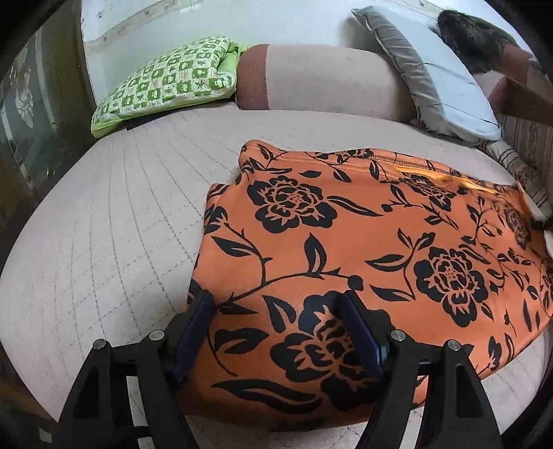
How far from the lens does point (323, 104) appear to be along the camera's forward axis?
0.491 metres

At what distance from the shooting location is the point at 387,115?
1.581 ft

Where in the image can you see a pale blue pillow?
[446,86]

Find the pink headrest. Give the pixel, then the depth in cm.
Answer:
(328, 83), 46.0 cm

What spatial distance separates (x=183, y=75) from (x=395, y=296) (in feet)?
2.201

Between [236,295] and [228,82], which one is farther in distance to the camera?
[228,82]

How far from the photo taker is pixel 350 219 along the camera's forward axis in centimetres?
17.1

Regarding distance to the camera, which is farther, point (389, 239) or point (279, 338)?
point (389, 239)

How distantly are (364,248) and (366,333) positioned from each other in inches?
3.21

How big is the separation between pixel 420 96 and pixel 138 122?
2.737 feet

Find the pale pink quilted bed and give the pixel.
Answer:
(104, 242)

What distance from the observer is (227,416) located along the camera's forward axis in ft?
0.275

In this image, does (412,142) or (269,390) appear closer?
(269,390)

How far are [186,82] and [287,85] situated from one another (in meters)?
0.280

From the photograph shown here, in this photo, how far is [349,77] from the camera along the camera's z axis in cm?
44.3

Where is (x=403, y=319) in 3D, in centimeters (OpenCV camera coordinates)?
(8.2, 5.3, 11.2)

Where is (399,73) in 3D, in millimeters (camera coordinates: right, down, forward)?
(368, -486, 409)

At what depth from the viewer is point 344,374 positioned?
0.313ft

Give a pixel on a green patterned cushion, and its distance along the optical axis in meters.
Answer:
[166,79], 0.425 meters

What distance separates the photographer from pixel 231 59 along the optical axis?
1.558 ft

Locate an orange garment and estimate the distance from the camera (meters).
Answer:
[346,242], 0.155 meters

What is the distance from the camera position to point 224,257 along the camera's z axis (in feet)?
0.481
